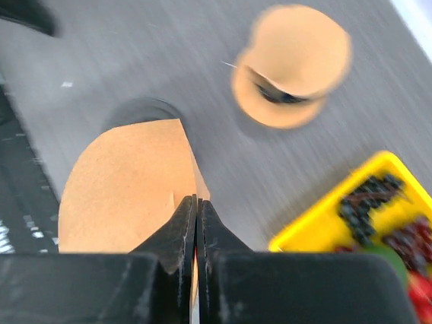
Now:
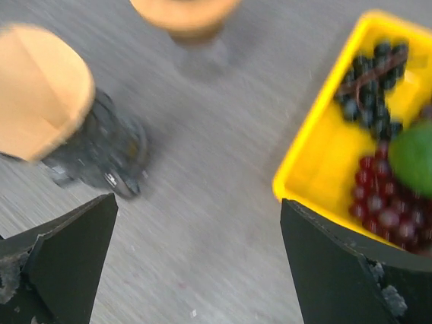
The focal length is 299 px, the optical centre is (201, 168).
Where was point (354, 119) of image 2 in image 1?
[345, 217]
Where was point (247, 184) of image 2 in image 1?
[251, 228]
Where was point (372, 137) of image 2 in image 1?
[351, 235]
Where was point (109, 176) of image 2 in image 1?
hidden
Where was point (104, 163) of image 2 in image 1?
hidden
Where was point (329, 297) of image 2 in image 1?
on the gripper
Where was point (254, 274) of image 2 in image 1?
hidden
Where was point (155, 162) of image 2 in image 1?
hidden
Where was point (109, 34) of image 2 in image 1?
[195, 63]
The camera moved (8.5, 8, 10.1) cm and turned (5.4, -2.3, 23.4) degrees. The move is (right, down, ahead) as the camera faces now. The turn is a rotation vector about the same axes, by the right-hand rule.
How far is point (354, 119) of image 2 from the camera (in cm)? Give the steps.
In image 1: (345, 217)
Lens distortion: small
With the camera's turn undone = (345, 217) rotated by (-5.4, 2.3, -23.4) degrees = (375, 181)
Parallax in y = 181 − 119 = 62 px
Pixels from centre = 181 − 168 = 13 px
Depth = (focal length × move down − pixels from centre × move ahead) / parallax = (299 × 8 − 13 × 10.1) / 62 = (2392 − 131.3) / 62 = 2260.7 / 62 = 36.5 cm
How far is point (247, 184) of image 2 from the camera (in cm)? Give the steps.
In image 1: (251, 228)
Lens distortion: small
With the camera's turn undone = (251, 228) rotated by (-5.4, 2.3, -23.4) degrees = (290, 230)
Parallax in y = 230 − 184 = 46 px
Pixels from centre = 230 − 168 = 62 px
Depth = (focal length × move down − pixels from centre × move ahead) / parallax = (299 × 8 − 62 × 10.1) / 46 = (2392 − 626.2) / 46 = 1765.8 / 46 = 38.4 cm
